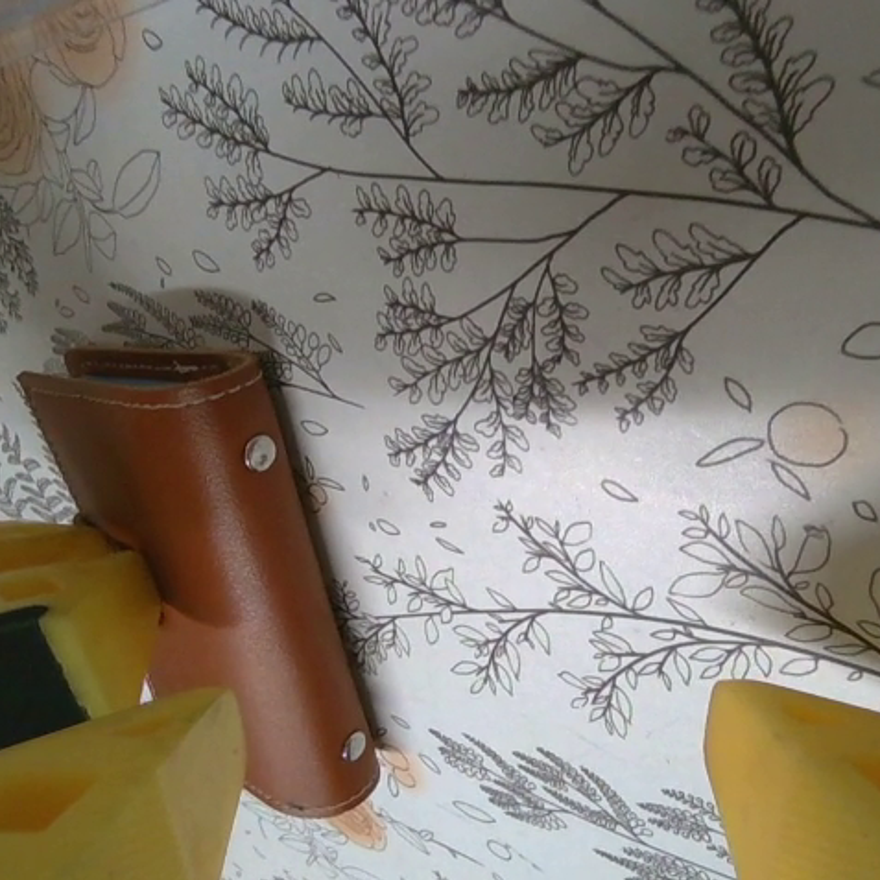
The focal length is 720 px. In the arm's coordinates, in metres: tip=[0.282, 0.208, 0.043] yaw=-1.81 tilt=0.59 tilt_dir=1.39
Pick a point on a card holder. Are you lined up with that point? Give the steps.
Card holder: at (172, 460)
Going straight down, the gripper lands at: (585, 582)
Gap right in the image ≈ -0.070 m
Gap up in the image ≈ 0.014 m
Image right, in the arm's axes = (cos(yaw), sin(yaw)) = (cos(-1.81), sin(-1.81)) = (-0.237, -0.972)
Image up, in the arm's axes = (-sin(yaw), cos(yaw)) = (0.972, -0.237)
Move = gap right · image right + gap up · image up = -0.070 · (-0.237, -0.972) + 0.014 · (0.972, -0.237) = (0.030, 0.065) m
Target = tip + move = (0.282, 0.208) + (0.030, 0.065) = (0.312, 0.273) m
Distance to move = √(0.030² + 0.065²) = 0.072 m
Lined up (within 0.02 m)? 0.072 ≥ 0.02, so no
